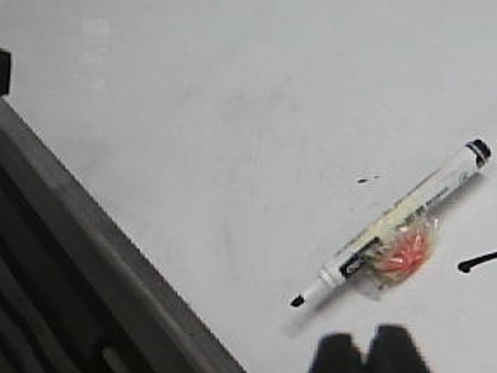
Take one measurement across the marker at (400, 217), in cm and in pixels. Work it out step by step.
Physical size ≈ 13.7 cm
Edges: (292, 307), (485, 147)
Apparent size = sqrt((485 - 292)^2 + (307 - 147)^2) = 251 px
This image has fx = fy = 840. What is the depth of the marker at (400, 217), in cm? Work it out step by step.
Distance = focal length * physical size / apparent size = 840 * 13.7 / 251 = 45.8 cm
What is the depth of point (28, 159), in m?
0.672
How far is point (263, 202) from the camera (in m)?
0.538
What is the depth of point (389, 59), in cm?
58.2
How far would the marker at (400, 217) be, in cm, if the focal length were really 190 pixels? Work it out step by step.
Distance = focal length * physical size / apparent size = 190 * 13.7 / 251 = 10.4 cm
